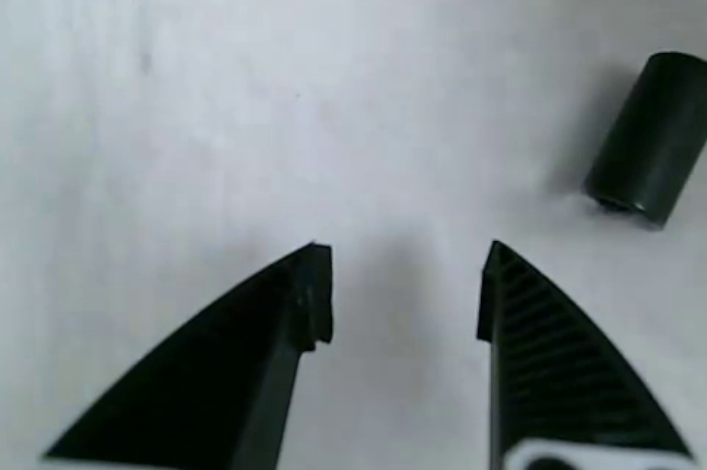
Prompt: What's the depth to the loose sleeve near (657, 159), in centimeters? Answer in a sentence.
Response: The estimated depth of the loose sleeve near (657, 159) from the camera is 13.3 cm.

